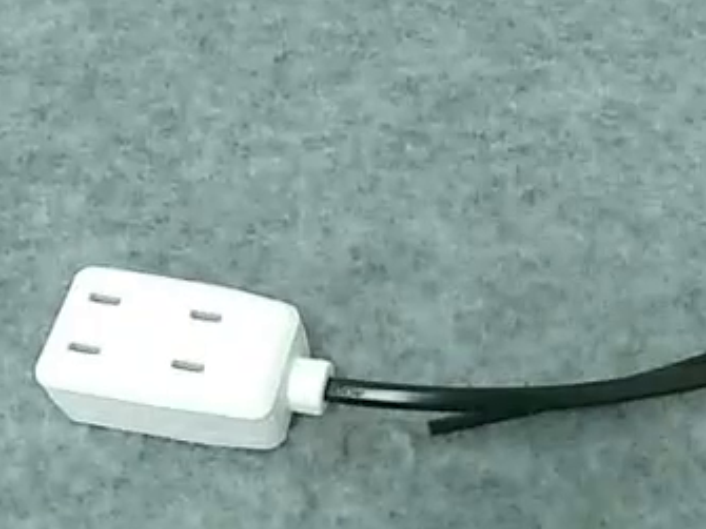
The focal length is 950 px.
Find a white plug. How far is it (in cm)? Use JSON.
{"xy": [152, 355], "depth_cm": 19.2}
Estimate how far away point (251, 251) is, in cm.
23.3
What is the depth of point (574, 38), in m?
0.284
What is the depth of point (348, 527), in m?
0.198
